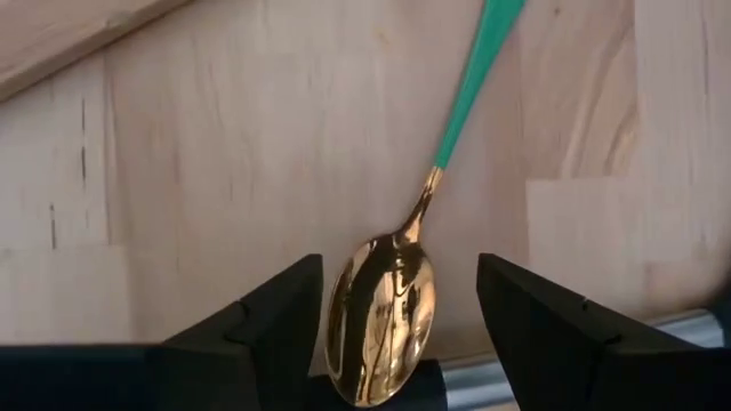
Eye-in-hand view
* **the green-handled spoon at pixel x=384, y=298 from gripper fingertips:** 0.9 centimetres
